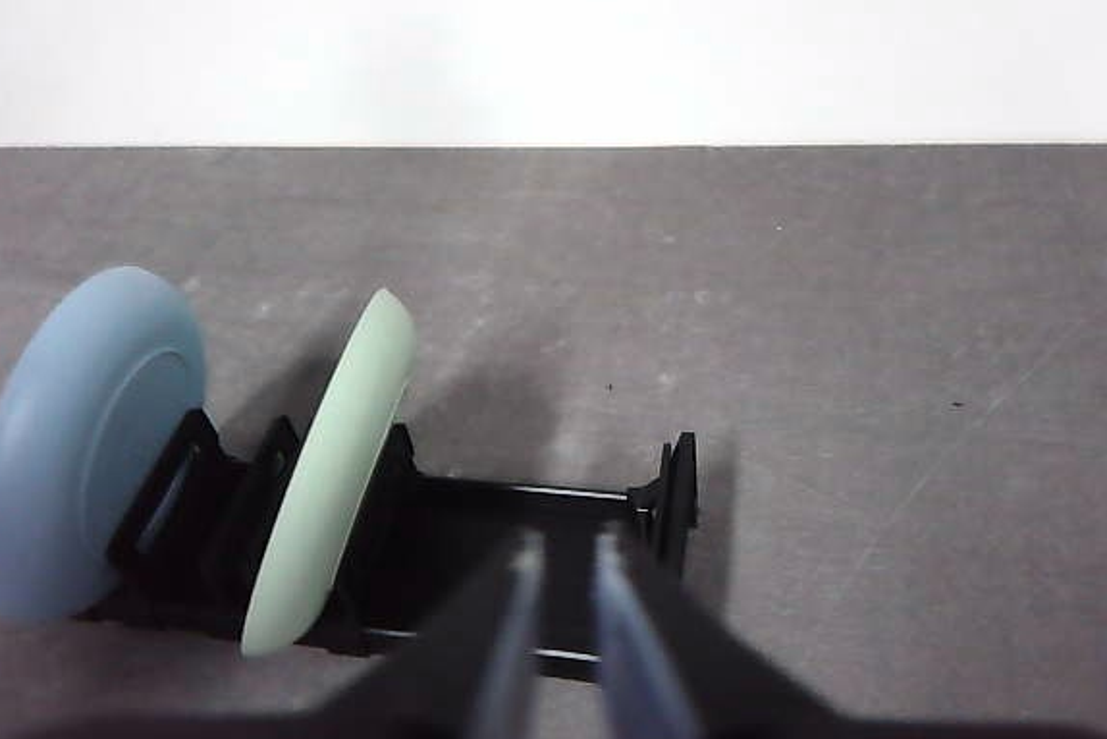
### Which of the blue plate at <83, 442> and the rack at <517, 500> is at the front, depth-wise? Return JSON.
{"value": "blue plate"}

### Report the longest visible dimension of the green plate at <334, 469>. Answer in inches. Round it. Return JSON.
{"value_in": 7}

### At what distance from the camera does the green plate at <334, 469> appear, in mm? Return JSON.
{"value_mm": 366}

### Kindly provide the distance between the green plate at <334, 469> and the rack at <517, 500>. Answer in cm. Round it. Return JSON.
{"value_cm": 19}

